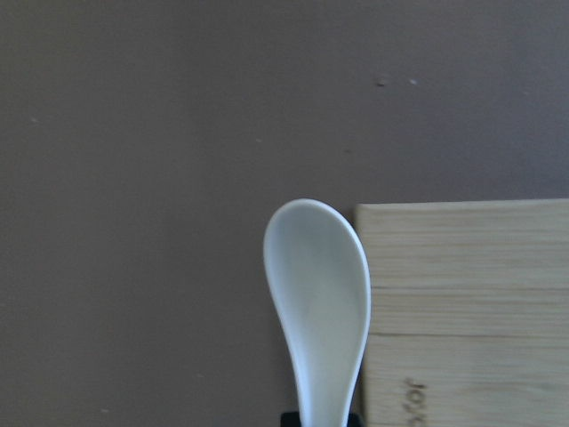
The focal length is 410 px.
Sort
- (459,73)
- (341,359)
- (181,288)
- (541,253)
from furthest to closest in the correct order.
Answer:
(181,288)
(459,73)
(541,253)
(341,359)

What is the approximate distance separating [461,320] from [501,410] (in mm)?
46

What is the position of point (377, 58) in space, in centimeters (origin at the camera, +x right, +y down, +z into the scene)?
(4.9, -8.2, 21.8)

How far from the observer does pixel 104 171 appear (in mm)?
243

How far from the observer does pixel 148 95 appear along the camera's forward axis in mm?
238

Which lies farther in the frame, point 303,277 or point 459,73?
point 459,73

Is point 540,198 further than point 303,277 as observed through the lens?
Yes

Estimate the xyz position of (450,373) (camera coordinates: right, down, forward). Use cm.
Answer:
(7.9, 7.7, 19.8)

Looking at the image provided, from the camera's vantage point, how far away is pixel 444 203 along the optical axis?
199 mm

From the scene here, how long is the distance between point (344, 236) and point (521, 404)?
0.376 ft

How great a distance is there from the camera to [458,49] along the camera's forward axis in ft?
0.69

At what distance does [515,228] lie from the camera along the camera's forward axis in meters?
0.19

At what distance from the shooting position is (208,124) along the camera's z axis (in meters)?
0.23

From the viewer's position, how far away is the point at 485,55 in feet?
0.69

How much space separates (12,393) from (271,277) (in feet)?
0.65

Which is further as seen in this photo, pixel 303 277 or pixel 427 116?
pixel 427 116

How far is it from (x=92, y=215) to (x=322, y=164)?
14.0cm

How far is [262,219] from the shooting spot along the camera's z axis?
0.23m

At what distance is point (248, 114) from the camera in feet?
0.75

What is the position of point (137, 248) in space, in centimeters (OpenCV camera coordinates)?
(-8.7, 2.1, 24.0)

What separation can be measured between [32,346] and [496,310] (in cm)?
26.5

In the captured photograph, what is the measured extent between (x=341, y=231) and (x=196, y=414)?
13.8 centimetres

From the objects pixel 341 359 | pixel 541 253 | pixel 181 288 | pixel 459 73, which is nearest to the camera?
pixel 341 359
